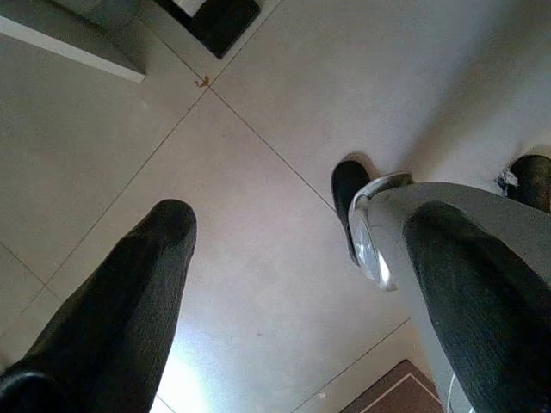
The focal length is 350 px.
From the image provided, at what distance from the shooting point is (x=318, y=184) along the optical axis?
0.628 m

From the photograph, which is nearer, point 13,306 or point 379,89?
point 379,89

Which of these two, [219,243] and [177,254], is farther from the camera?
[219,243]

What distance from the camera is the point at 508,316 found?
61mm

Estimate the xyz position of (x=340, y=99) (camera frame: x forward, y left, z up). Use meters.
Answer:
(0.591, -0.104, 0.178)

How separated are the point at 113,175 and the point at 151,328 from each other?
2.204 feet

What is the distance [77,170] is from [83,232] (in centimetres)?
12.5

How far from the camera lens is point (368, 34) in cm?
56.3

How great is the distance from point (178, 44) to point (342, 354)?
0.651 meters

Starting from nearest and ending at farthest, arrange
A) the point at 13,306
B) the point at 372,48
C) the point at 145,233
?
the point at 145,233, the point at 372,48, the point at 13,306

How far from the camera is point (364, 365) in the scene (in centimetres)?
67.2

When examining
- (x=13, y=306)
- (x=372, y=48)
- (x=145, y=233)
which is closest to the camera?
(x=145, y=233)

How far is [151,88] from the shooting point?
2.056 ft

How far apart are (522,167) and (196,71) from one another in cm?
57.6

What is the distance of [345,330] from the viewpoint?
666 mm

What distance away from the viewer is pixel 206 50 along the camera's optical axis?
1.978 feet

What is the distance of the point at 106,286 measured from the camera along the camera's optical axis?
0.062 metres

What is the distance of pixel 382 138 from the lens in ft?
1.962

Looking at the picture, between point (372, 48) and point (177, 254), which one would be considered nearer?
point (177, 254)

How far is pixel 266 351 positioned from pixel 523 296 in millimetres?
694

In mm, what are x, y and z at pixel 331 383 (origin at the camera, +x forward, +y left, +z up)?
(686, -102, -358)

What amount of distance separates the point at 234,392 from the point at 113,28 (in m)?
0.734

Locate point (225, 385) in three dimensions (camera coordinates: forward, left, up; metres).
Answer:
(0.717, 0.113, -0.378)
